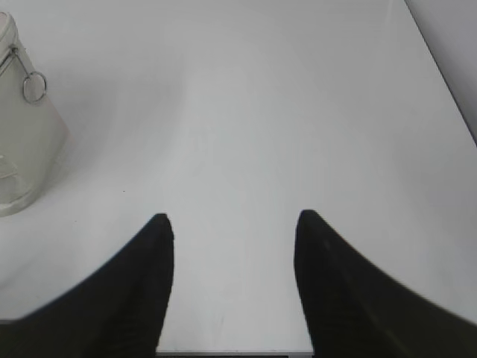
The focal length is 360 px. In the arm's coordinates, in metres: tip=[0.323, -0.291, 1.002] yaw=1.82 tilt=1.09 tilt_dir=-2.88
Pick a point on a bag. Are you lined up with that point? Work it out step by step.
Bag: pixel (22, 142)
Where the gripper would land if lowered vertically: below the picture
Offset right in the picture ≈ -0.204 m
Offset up in the picture ≈ 0.188 m
Picture right, in the arm's axes = (cos(yaw), sin(yaw)) = (cos(1.82), sin(1.82)) = (-0.247, 0.969)
Picture up, in the arm's axes = (-sin(yaw), cos(yaw)) = (-0.969, -0.247)
Move = offset right × picture right + offset up × picture up = -0.204 × (-0.247, 0.969) + 0.188 × (-0.969, -0.247) = (-0.132, -0.244) m
Target = tip + move = (0.323, -0.291) + (-0.132, -0.244) = (0.191, -0.535) m
Distance to move = √((-0.132)² + (-0.244)²) = 0.277 m
Lined up (within 0.02 m)? 0.277 ≥ 0.02, so no
